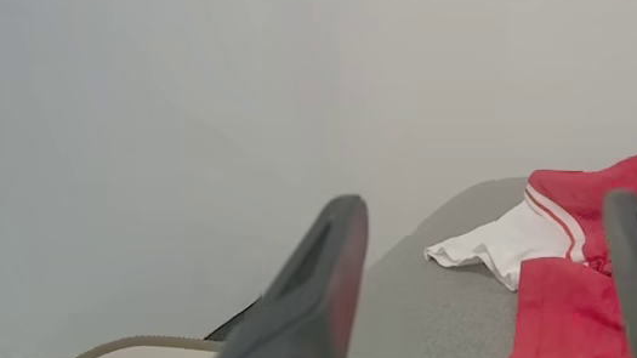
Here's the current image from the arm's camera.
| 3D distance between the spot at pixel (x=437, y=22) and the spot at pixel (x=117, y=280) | 56.2 centimetres |
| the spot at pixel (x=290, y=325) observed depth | 8.1 centimetres |
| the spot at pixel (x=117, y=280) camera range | 93.4 centimetres |
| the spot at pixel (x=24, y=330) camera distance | 84.2 centimetres |
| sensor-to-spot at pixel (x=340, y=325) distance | 8.8 centimetres |
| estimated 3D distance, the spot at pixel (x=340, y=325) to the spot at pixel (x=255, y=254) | 103.8 centimetres |
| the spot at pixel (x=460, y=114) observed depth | 83.0 centimetres |
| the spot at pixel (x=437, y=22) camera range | 79.5 centimetres |
